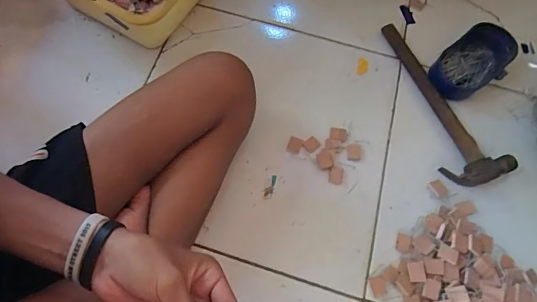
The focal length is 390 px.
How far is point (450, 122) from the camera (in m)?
0.610
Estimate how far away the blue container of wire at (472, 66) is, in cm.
63.7
